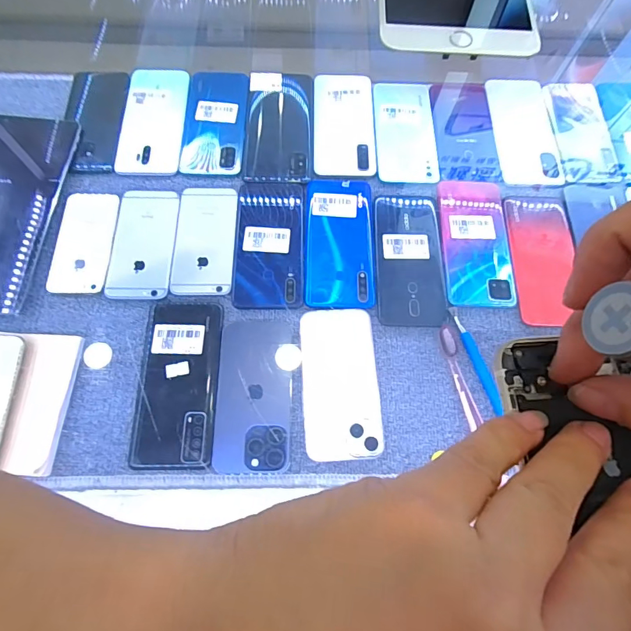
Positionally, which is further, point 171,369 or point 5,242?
point 5,242

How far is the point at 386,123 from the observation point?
52.7 cm

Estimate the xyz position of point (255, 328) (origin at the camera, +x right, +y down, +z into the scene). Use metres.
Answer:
(-0.063, 0.014, 0.437)

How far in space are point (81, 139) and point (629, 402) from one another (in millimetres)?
589

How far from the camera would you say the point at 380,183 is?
502mm

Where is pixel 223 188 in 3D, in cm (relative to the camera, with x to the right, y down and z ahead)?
(-10.9, -14.9, 49.4)

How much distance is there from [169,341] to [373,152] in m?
0.326

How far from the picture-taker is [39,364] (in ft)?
1.334

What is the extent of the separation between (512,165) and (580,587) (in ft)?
1.701

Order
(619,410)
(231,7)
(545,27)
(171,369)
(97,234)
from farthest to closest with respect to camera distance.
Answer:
1. (545,27)
2. (231,7)
3. (97,234)
4. (171,369)
5. (619,410)

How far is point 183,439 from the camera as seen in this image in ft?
1.264

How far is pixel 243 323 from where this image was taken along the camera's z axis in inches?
17.28

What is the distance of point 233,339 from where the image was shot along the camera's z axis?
1.405ft

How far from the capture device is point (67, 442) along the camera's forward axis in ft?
1.280

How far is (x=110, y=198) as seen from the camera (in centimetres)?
47.8

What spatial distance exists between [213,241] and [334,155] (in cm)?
18.2

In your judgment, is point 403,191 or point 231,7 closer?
point 403,191

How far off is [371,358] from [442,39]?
283 millimetres

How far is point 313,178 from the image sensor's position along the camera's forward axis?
501 millimetres

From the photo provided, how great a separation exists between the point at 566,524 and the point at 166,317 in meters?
0.404

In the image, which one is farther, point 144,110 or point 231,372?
point 144,110

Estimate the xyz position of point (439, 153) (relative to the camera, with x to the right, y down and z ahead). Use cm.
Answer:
(15.2, -19.8, 51.3)

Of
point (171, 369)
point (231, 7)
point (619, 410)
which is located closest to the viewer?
point (619, 410)
